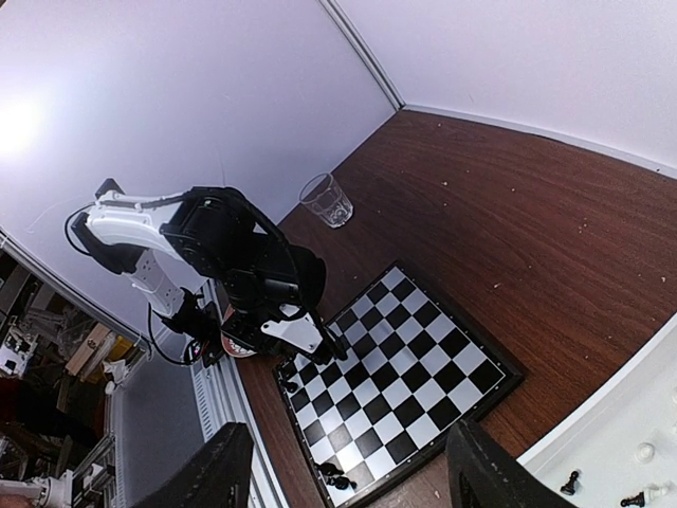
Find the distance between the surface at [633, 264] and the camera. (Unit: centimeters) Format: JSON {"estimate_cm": 33.9}
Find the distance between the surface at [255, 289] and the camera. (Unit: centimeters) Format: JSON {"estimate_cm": 38.0}
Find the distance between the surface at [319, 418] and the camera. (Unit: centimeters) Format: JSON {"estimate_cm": 45.7}
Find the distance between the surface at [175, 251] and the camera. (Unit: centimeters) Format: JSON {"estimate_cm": 34.9}
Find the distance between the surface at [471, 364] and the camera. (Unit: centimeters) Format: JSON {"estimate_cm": 38.6}
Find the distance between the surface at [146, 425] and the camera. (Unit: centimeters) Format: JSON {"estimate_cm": 70.5}
